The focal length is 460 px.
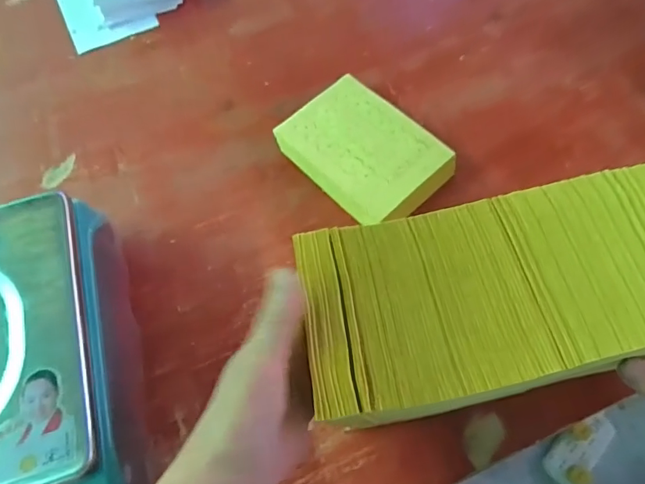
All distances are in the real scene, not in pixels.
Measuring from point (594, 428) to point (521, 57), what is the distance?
3.267ft

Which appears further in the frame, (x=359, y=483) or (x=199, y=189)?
(x=199, y=189)

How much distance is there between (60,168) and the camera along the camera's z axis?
53.3 centimetres

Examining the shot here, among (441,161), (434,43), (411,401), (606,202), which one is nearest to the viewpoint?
(411,401)

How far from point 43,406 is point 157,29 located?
50.2 centimetres

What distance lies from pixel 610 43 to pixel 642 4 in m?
0.089

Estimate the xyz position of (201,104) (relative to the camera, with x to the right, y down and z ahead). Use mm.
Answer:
(-149, -171, 573)

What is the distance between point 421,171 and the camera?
1.499ft

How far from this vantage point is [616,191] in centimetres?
29.5

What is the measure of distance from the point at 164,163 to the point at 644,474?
125.9cm

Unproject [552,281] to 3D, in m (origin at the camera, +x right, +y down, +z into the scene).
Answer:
(0.142, 0.025, 0.274)

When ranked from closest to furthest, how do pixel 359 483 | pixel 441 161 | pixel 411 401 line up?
pixel 411 401, pixel 359 483, pixel 441 161

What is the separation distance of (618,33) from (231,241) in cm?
55.8

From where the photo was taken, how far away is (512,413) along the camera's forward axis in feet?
1.268

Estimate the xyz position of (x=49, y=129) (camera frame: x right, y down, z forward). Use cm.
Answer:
(-32.5, -13.4, 56.0)

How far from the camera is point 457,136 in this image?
0.510m

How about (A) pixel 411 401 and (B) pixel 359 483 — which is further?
(B) pixel 359 483

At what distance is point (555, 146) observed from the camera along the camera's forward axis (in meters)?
0.485

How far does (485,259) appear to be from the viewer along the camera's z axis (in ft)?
0.934

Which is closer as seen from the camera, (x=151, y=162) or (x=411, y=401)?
(x=411, y=401)

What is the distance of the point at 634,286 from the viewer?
26.8cm

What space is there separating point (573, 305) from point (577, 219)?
61 mm

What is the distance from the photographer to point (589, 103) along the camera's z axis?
1.710 ft
